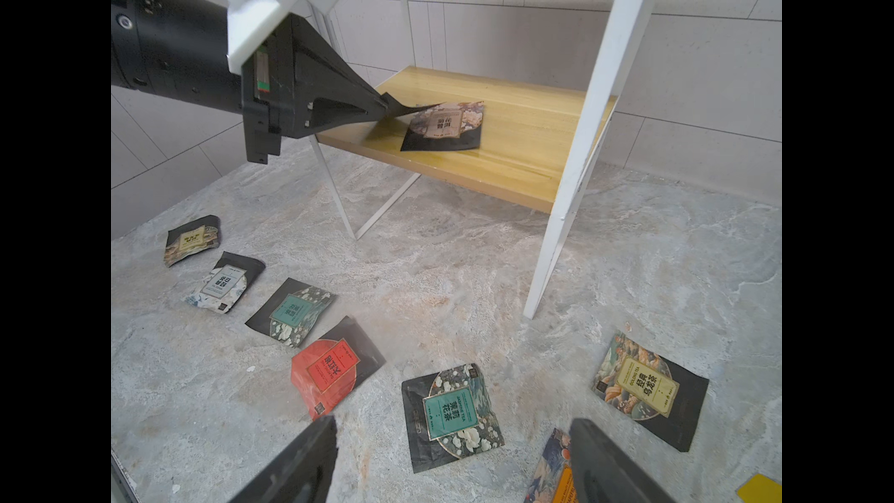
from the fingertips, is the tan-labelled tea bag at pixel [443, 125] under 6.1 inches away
no

